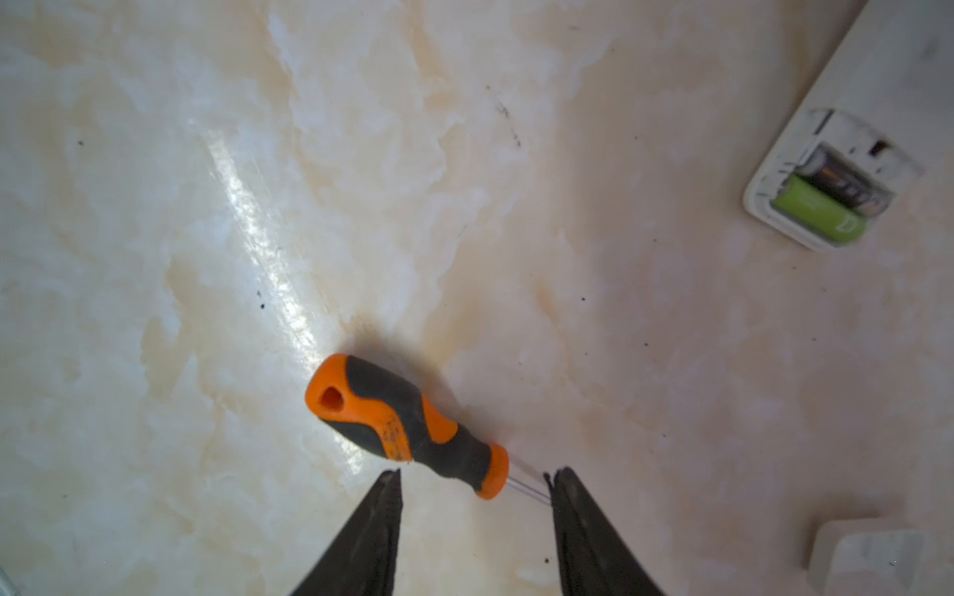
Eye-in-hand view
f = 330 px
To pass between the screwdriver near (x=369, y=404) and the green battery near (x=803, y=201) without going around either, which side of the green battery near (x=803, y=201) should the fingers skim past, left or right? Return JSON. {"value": "left"}
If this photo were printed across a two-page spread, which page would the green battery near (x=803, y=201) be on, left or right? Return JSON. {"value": "right"}
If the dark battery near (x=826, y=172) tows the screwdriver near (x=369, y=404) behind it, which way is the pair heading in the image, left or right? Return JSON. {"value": "right"}
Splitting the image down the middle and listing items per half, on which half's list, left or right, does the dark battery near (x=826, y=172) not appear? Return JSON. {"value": "left"}
